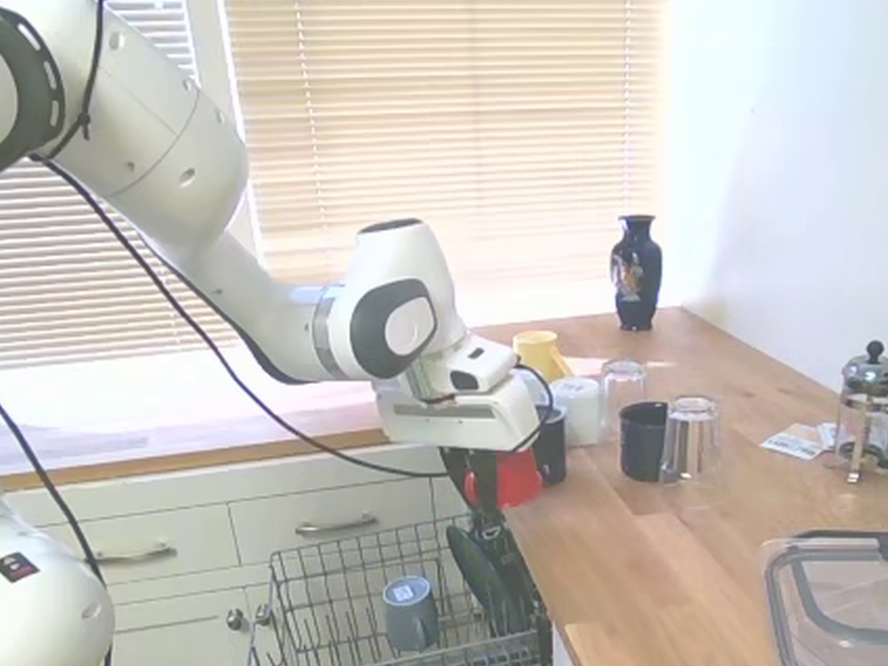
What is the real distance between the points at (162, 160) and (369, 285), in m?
0.225
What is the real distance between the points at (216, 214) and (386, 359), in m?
0.203
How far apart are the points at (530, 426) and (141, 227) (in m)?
0.418
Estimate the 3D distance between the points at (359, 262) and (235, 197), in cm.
17.5
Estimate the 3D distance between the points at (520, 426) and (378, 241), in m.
0.233
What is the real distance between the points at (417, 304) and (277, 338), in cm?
14.1
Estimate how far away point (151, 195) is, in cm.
57.6
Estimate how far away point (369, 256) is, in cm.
77.7
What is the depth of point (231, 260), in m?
0.743
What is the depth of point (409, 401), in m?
0.923
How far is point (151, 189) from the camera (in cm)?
57.2
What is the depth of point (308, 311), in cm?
76.9
